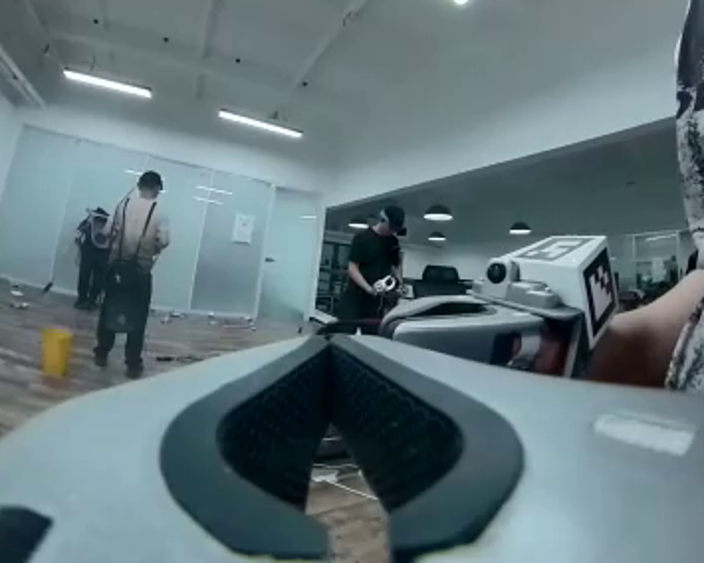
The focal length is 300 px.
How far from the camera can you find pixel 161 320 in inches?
142.60

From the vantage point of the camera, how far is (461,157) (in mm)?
2765

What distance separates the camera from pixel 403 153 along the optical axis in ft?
11.317

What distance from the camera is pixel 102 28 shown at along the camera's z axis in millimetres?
1961

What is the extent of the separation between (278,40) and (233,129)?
1.898 metres

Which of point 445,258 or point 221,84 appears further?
point 445,258

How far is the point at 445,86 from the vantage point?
276.2cm

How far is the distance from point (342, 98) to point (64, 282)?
185.55 inches

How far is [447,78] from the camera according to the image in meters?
2.719

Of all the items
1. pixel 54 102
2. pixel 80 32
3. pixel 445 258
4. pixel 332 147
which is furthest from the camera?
pixel 445 258

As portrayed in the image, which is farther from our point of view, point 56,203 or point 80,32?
point 56,203

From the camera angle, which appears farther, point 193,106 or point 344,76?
point 193,106

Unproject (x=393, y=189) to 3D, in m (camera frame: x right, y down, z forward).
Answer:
(0.542, -1.137, 3.635)

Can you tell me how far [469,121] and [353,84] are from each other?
1.618 metres

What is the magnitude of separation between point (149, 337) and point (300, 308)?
262.0 cm

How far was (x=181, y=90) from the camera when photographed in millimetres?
3273

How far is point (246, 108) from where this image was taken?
3824mm

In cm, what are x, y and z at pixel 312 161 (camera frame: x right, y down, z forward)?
(-67.4, -205.7, 484.1)

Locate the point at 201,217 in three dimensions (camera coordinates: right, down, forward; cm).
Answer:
(-226.1, -88.6, 408.3)

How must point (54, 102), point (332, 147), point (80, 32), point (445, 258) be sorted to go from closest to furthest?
point (80, 32) → point (54, 102) → point (332, 147) → point (445, 258)

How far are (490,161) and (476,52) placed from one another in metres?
1.180

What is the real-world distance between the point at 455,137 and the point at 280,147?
294.1 centimetres

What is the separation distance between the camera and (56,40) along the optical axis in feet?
6.196
